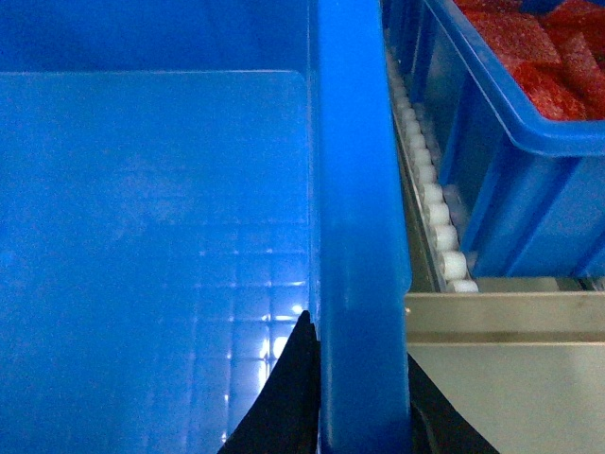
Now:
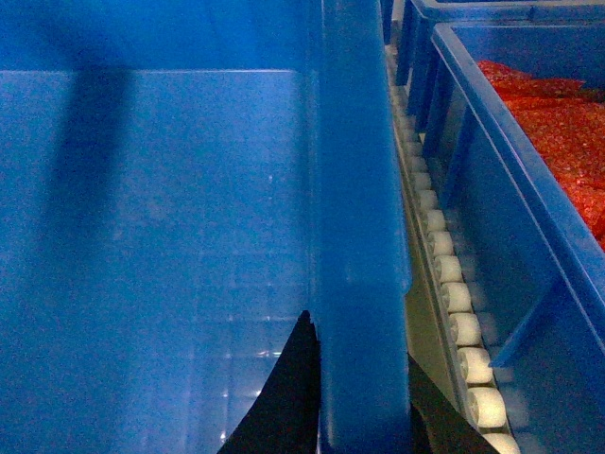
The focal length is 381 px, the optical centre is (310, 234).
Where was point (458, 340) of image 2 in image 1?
[436, 248]
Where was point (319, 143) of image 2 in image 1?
moved
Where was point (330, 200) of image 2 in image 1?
moved
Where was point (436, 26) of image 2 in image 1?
out of view
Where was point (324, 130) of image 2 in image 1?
moved
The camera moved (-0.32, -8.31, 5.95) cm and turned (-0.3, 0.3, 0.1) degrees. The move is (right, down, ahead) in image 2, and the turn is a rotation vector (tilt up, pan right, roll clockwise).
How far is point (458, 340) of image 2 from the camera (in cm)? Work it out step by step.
In image 1: (436, 248)
Lens distortion: small
Corrected for the turn = (436, 248) rotated by (0.3, -0.3, -0.1) degrees = (434, 246)
Shift in y = 246 - 340 = -94 px
Pixels from centre = 246 - 234 = 12 px
Depth = (focal length · move down - pixels from centre · move ahead) / shift = (381 · (-8.31) - 12 · 5.95) / (-94) = (-3166.11 - 71.4) / (-94) = -3237.51 / (-94) = 34.4 cm
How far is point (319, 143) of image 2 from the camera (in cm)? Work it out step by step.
In image 1: it moved, so can't triangulate
Depth ≈ 8.1 cm
